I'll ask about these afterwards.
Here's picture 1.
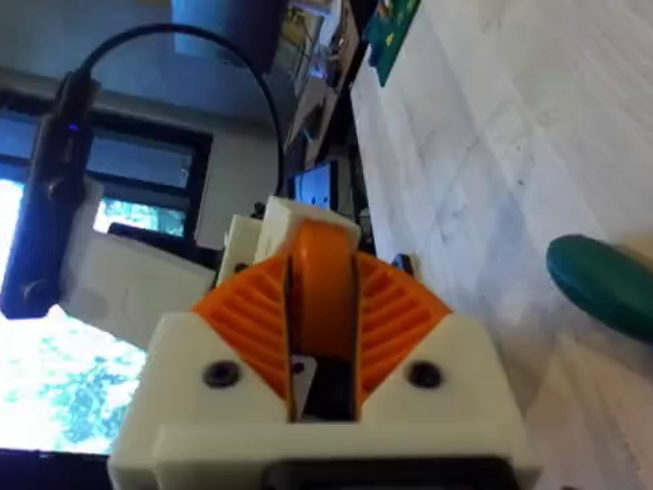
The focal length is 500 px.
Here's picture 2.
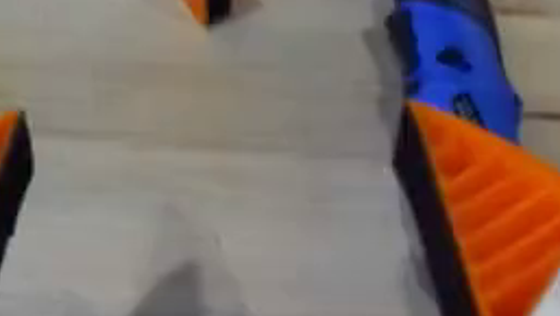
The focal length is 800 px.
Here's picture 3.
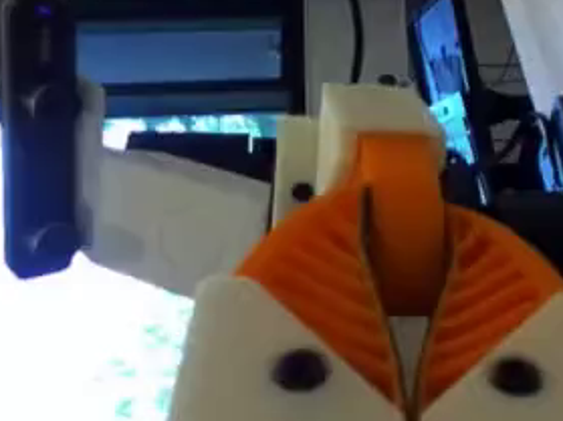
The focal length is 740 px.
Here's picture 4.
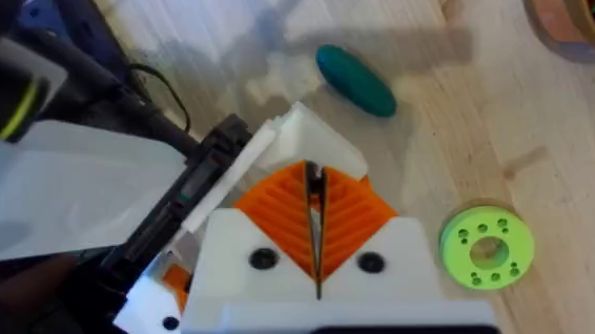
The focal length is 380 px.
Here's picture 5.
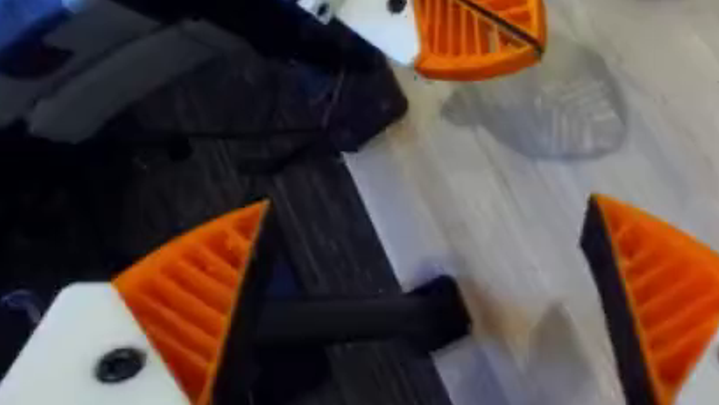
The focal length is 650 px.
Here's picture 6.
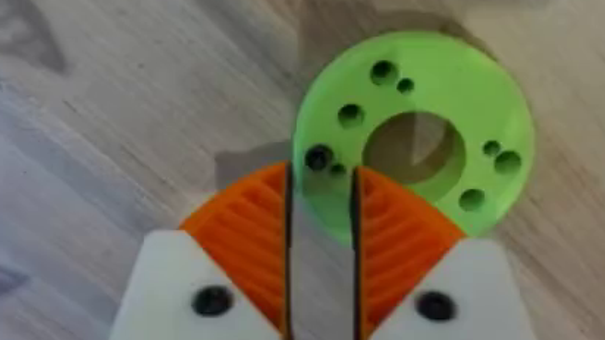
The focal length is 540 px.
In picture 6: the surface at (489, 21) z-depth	8 in
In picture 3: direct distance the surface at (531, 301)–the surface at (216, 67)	133 in
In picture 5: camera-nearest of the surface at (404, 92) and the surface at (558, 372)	the surface at (558, 372)
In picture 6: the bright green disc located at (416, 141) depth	8 in
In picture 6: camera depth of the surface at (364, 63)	7 in
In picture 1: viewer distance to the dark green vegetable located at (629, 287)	9 in
